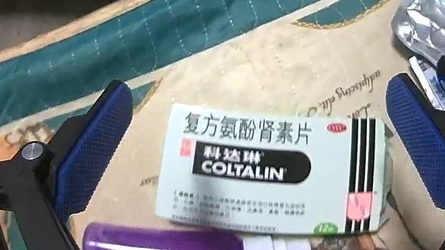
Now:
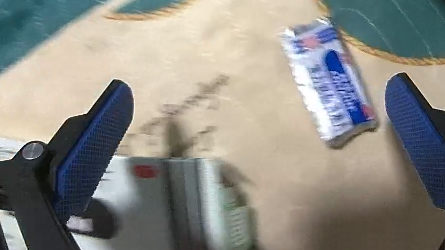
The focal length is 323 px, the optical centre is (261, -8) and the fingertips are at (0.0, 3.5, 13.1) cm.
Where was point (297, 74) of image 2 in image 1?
[421, 81]
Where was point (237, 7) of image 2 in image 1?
[387, 28]
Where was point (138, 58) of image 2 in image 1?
[318, 55]
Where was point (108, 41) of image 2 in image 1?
[295, 41]
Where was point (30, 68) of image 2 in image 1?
[222, 56]
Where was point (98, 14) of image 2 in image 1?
[286, 21]
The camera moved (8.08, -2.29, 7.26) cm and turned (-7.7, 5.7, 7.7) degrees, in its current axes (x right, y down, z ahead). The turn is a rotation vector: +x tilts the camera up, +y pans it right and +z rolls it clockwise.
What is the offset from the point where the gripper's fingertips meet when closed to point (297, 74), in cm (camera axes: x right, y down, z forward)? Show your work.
In image 1: (421, 81)
Lens distortion: too large to triangulate
Depth ≈ 13.7 cm
Right of the camera = (x − centre x) × depth / focal length = (297 − 261) × 13.7 / 323 = 1.5 cm
Down from the camera = (y − centre y) × depth / focal length = (74 − (-8)) × 13.7 / 323 = 3.5 cm
Offset = (right, down, depth) − fingertips = (1.5, 3.5, 13.7) − (0.0, 3.5, 13.1) = (1.5, 0.0, 0.6) cm
Between the fingers? maybe
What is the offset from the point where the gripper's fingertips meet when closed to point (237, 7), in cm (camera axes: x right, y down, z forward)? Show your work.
In image 1: (387, 28)
Lens distortion: too large to triangulate
Depth ≈ 15.9 cm
Right of the camera = (x − centre x) × depth / focal length = (237 − 261) × 15.9 / 323 = -1.2 cm
Down from the camera = (y − centre y) × depth / focal length = (7 − (-8)) × 15.9 / 323 = 0.7 cm
Offset = (right, down, depth) − fingertips = (-1.2, 0.7, 15.9) − (0.0, 3.5, 13.1) = (-1.2, -2.8, 2.8) cm
Between the fingers? no
